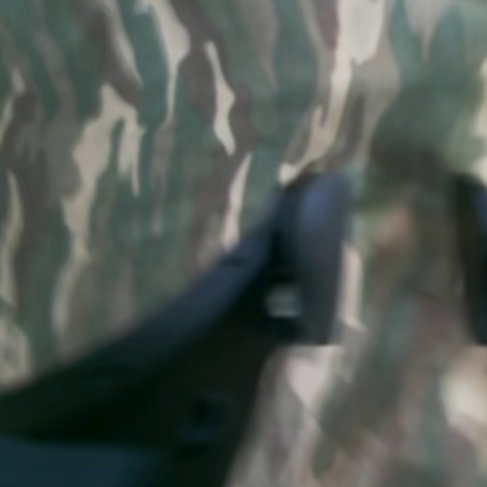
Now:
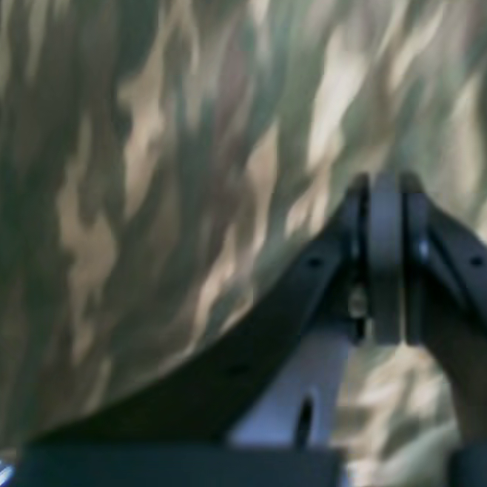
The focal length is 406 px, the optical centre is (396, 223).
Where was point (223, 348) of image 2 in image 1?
on the gripper
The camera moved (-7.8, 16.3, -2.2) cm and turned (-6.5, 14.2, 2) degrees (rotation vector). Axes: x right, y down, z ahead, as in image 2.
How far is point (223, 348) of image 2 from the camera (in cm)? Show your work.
In image 1: it moves with the camera, so can't triangulate
Estimated depth ≈ 6.1 cm
